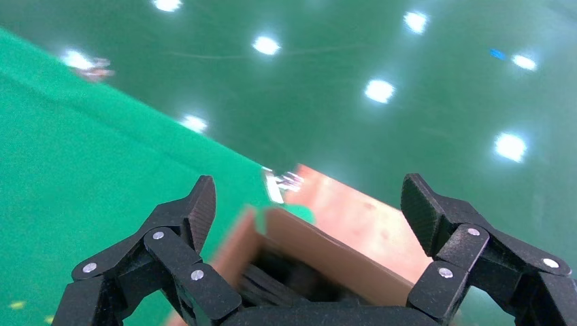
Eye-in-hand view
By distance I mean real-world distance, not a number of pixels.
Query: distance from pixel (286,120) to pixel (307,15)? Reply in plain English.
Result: As the crow flies, pixel (286,120) to pixel (307,15) is 31.7 centimeters.
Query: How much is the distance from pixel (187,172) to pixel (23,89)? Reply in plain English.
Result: In the real scene, pixel (187,172) and pixel (23,89) are separated by 41.7 centimeters, point to point.
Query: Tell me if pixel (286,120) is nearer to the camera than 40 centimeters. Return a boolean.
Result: false
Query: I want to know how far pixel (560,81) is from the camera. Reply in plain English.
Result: Pixel (560,81) appears at a camera distance of 71.1 centimeters.
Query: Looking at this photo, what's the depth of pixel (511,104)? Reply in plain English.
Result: Looking through the camera, pixel (511,104) is about 66.4 centimeters away.
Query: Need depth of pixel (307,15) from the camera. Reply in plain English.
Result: From the lens, pixel (307,15) is about 74.5 centimeters away.
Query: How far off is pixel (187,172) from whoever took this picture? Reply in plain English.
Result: Pixel (187,172) is at a depth of 56.3 centimeters.
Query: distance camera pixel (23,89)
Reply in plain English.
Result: The camera depth at pixel (23,89) is 62.6 centimeters.
